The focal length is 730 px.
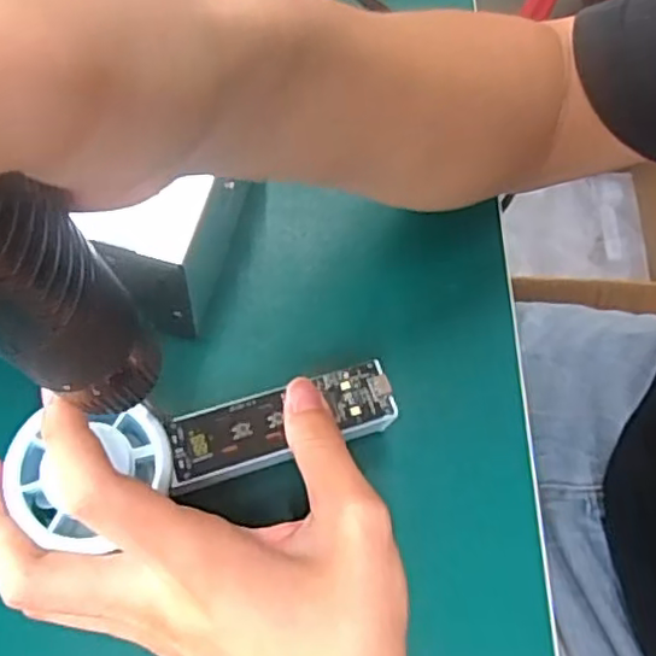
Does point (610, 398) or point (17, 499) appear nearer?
point (17, 499)

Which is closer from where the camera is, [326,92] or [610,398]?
[326,92]

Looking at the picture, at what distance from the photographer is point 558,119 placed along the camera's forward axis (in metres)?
0.317

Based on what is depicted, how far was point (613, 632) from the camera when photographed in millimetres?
478

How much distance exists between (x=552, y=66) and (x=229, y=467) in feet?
0.693

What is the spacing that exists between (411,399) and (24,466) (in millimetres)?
171

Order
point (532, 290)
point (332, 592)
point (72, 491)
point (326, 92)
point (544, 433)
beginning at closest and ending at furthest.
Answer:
1. point (326, 92)
2. point (72, 491)
3. point (332, 592)
4. point (544, 433)
5. point (532, 290)

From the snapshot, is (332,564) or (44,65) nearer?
(44,65)

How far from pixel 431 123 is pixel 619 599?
0.358 meters

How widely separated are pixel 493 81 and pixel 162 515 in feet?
0.642

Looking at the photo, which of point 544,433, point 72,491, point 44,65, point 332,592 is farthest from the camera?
point 544,433

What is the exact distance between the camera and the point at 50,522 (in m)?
0.259

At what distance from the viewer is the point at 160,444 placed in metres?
0.276

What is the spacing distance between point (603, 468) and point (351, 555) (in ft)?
0.969

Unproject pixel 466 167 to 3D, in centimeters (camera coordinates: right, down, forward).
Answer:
(5.4, -6.5, 28.6)

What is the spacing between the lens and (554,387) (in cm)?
54.9

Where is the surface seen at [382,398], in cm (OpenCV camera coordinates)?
(2.2, 2.8, 31.1)

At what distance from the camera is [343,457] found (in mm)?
277

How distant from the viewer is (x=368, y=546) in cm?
25.9

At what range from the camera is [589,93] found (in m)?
0.306

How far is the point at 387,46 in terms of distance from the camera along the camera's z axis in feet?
0.731

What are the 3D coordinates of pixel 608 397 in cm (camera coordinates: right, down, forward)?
(19.1, 4.4, 51.8)

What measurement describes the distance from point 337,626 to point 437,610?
8.2cm
